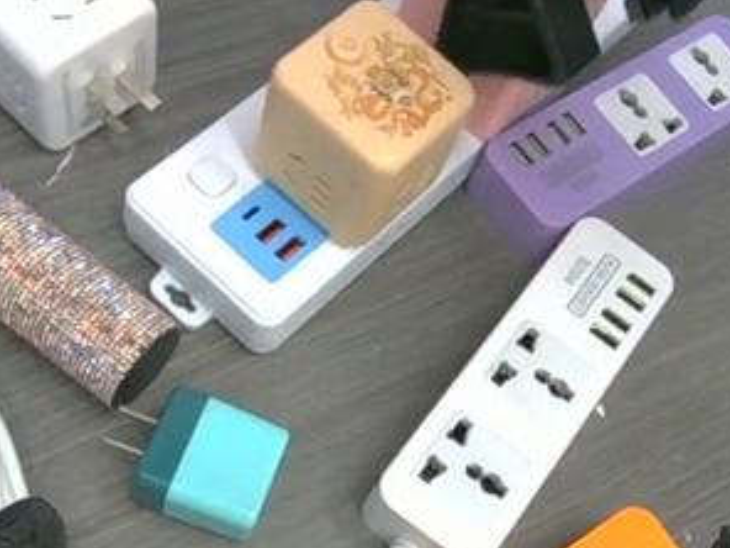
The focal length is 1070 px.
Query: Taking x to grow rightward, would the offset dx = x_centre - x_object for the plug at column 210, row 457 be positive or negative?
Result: positive
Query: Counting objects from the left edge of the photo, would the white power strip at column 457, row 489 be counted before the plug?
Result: no
